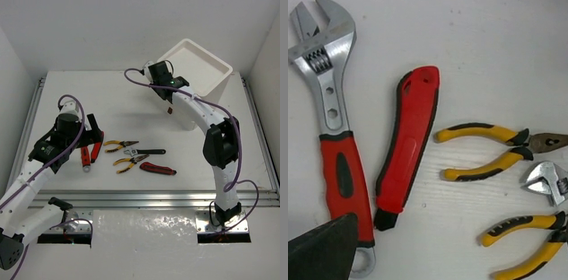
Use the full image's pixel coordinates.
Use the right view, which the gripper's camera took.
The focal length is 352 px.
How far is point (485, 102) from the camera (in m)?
0.36
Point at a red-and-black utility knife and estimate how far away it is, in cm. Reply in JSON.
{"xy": [408, 147], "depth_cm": 32.0}
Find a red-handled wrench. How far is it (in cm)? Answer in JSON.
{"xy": [333, 139], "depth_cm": 30.7}
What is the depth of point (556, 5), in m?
0.39
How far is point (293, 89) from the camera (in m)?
0.31
